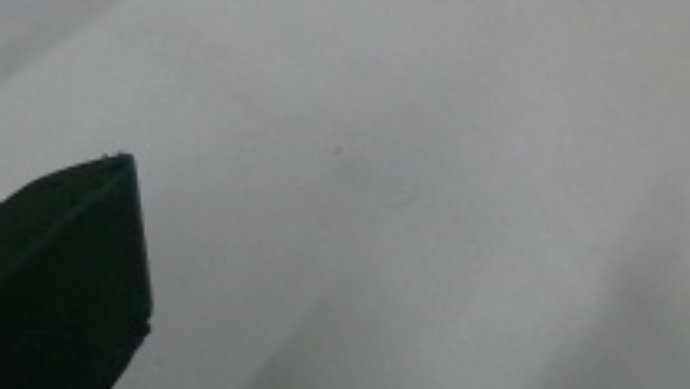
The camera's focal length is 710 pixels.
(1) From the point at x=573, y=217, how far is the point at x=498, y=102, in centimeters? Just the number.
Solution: 3
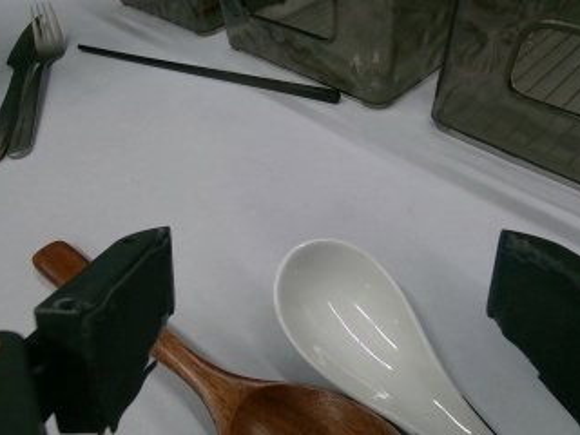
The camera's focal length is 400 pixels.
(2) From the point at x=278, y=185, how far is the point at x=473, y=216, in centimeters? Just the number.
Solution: 9
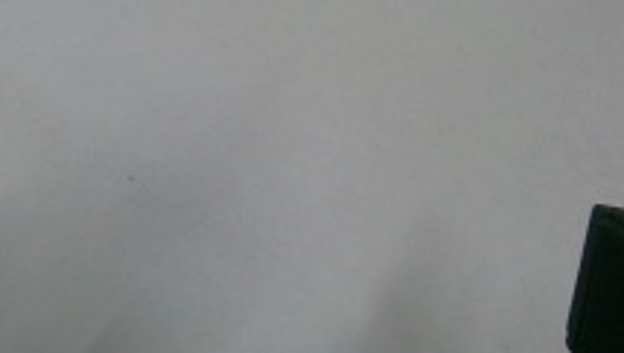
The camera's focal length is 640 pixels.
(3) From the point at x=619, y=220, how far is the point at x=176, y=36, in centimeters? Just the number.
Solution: 12
